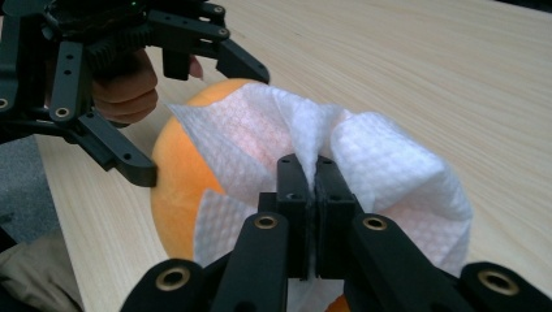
farther from viewpoint pixel (333, 228) vs pixel (65, 221) = pixel (65, 221)
distance from pixel (65, 221) to pixel (320, 121) = 24 centimetres
depth at pixel (497, 107) = 27 centimetres
measured depth of pixel (326, 247) = 8 centimetres
farther from viewpoint pixel (185, 137) vs pixel (116, 37) = pixel (116, 37)
lens-to-pixel (320, 121) distance = 11 centimetres
